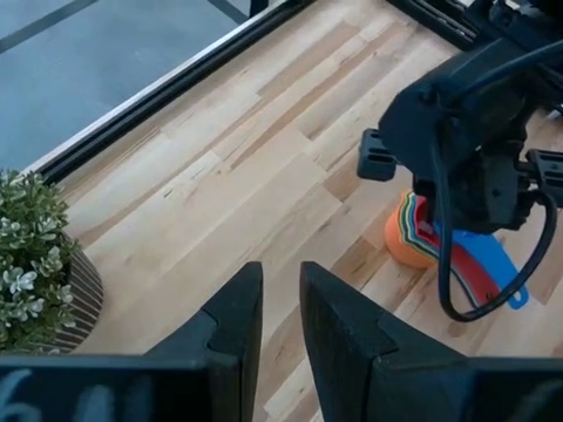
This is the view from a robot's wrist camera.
i need the depth for the surface at (134, 220)
(A) 453 mm
(B) 1055 mm
(C) 691 mm
Answer: A
Which of these two is further from the camera: the surface at (135, 73), the surface at (112, 208)?
(A) the surface at (112, 208)
(B) the surface at (135, 73)
Answer: B
Depth of the surface at (364, 74) from the viewer?
(A) 612 mm
(B) 928 mm
Answer: A
What is the distance between the camera and the surface at (177, 169)?
(A) 727 mm
(B) 491 mm
Answer: B
From this vantage point, how far off is the surface at (421, 236)?
(A) 430 mm
(B) 124 mm
(C) 285 mm
(D) 188 mm
Answer: A
Using depth, how far is the surface at (364, 74) from the surface at (550, 335)?
(A) 1293 mm
(B) 625 mm
(C) 434 mm
(D) 899 mm
Answer: C
